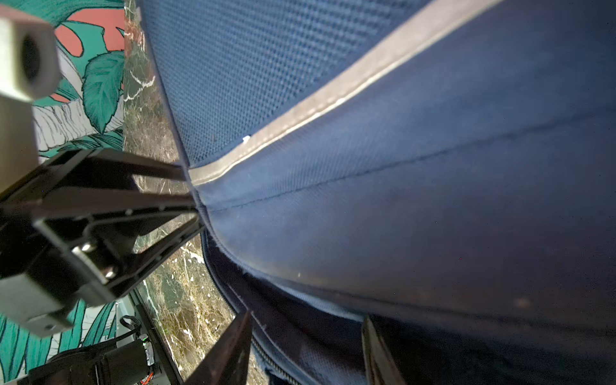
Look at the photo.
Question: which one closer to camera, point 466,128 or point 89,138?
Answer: point 466,128

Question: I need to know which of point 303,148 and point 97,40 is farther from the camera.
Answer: point 97,40

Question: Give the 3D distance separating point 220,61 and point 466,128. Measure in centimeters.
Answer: 8.6

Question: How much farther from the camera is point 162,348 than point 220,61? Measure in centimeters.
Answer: 29.2

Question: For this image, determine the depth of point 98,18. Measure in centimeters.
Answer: 44.1

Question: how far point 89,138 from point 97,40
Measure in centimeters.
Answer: 19.2

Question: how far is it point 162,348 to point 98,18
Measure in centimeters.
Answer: 61.9

